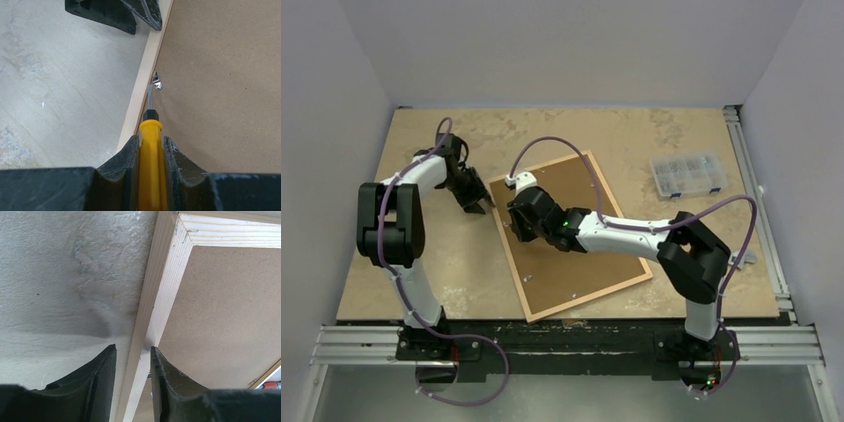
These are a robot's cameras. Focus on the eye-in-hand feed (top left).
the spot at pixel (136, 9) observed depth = 17cm.
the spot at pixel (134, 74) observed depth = 24cm.
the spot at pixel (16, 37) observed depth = 29cm.
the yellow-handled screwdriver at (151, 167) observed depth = 12cm.
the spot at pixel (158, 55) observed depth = 22cm.
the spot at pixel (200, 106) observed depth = 20cm.
